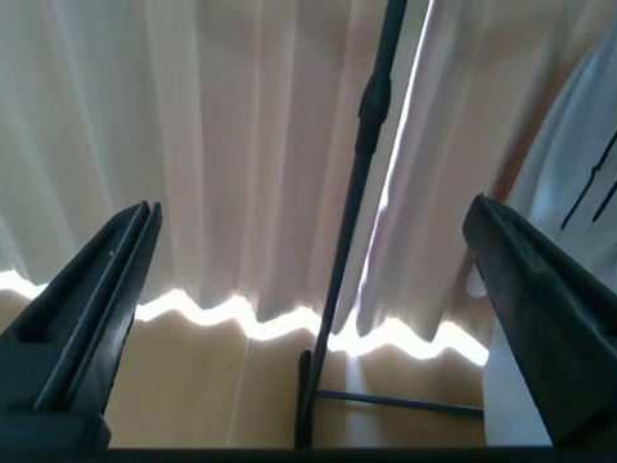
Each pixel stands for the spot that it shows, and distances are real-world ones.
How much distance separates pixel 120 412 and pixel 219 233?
495mm

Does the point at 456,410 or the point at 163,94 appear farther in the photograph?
the point at 456,410

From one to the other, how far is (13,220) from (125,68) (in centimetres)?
58.5

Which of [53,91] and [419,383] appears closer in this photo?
[53,91]

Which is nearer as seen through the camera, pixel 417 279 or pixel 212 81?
pixel 212 81

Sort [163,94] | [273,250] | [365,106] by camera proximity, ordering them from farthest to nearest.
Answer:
[273,250]
[163,94]
[365,106]

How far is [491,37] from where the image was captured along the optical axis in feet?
2.422

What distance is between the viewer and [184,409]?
100.1 cm

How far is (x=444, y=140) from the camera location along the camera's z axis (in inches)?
33.34

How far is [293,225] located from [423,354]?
54.3 cm

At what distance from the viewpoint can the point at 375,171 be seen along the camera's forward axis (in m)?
0.886

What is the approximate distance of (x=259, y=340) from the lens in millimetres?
1176

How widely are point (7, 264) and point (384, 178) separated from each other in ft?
3.619

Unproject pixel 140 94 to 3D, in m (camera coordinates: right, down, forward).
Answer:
(-0.343, -0.280, 0.829)

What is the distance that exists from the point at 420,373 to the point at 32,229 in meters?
1.125

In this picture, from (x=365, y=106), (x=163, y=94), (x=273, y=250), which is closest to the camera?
(x=365, y=106)

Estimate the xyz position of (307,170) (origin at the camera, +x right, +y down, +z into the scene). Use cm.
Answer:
(-0.3, -13.3, 90.7)

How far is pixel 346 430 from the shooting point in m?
1.011

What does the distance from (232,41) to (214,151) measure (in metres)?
0.232

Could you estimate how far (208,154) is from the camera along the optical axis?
0.903 metres

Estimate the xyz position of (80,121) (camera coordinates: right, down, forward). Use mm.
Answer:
(-500, -242, 880)

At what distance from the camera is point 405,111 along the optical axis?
0.811 meters

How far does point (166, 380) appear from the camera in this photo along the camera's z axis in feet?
3.447
